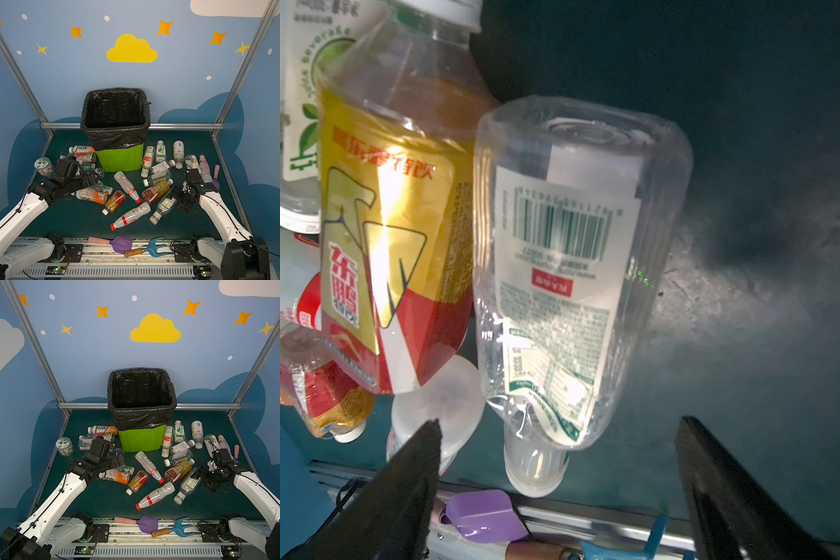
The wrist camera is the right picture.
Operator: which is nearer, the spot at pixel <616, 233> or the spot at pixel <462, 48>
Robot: The spot at pixel <616, 233>
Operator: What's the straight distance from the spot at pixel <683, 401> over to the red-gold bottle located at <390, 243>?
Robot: Approx. 152 mm
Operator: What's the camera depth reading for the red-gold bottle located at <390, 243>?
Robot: Approx. 113 mm
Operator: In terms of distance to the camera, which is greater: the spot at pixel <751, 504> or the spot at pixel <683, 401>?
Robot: The spot at pixel <683, 401>
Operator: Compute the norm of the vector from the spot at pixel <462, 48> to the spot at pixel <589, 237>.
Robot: Approx. 77 mm
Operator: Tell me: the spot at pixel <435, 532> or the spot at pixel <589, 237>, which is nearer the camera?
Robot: The spot at pixel <589, 237>
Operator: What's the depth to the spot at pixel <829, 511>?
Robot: Approx. 159 mm
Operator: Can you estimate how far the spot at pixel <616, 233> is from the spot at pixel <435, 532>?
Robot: Approx. 521 mm
